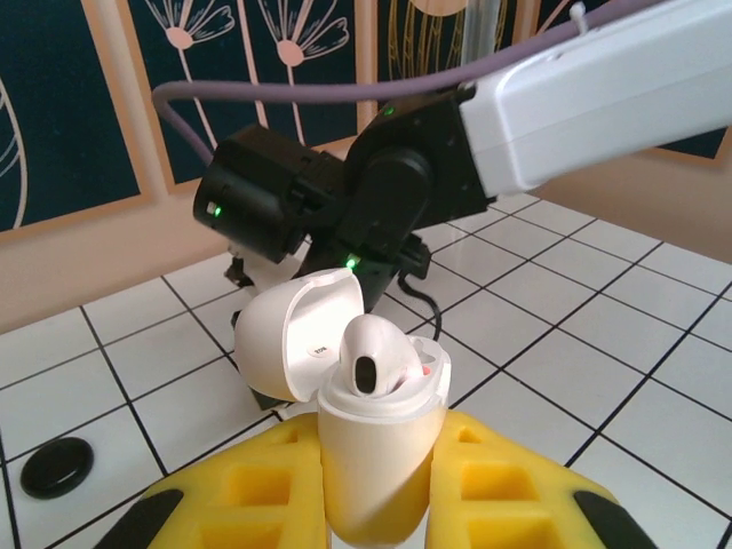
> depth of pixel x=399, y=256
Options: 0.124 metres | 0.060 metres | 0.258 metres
0.258 metres
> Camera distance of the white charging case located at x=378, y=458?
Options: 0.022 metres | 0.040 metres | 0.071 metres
0.071 metres
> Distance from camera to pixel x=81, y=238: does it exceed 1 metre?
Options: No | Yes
No
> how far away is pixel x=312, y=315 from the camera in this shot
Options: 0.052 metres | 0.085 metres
0.085 metres
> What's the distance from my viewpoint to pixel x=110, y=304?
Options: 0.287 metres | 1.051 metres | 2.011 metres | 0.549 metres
0.549 metres
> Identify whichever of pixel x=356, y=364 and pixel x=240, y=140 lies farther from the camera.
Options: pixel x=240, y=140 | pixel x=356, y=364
pixel x=240, y=140
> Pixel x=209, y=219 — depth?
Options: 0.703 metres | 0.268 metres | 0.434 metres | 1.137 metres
0.268 metres
